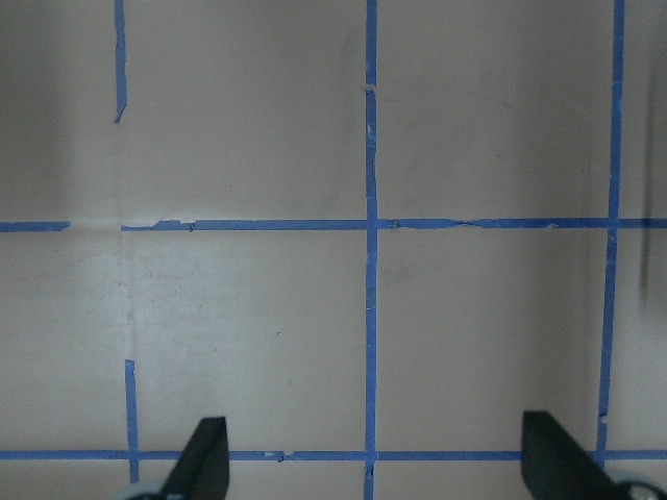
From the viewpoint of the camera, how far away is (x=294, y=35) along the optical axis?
1.525 feet

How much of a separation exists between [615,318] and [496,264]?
132 mm

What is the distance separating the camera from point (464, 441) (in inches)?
19.50

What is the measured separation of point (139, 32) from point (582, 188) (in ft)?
1.492

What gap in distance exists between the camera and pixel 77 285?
48.5 centimetres

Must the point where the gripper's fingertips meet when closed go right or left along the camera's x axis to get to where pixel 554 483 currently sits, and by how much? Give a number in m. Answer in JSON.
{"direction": "right", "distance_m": 0.044}

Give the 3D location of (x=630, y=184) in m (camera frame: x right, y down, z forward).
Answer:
(0.288, -0.065, 0.471)

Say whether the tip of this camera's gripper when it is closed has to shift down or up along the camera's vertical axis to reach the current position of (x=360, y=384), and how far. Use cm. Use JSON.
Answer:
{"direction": "down", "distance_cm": 7.8}

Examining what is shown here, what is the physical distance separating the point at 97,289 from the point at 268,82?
26.7 centimetres

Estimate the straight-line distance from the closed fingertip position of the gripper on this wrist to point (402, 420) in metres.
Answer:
0.358

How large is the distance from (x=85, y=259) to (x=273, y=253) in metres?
0.188

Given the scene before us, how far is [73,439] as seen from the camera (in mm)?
500

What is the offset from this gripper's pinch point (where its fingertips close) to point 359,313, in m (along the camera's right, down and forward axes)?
(0.012, 0.004, 0.325)

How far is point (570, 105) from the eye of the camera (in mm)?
466

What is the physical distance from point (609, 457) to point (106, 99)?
61.9 cm

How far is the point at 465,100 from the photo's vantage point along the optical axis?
0.467 metres

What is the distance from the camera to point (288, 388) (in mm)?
494

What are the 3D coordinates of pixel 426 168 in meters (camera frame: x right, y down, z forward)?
(0.090, -0.082, 0.473)

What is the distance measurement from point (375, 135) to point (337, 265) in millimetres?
132

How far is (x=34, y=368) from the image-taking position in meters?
0.493

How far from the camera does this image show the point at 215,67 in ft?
1.532

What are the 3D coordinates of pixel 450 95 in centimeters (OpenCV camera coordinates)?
(11.2, -15.1, 46.7)
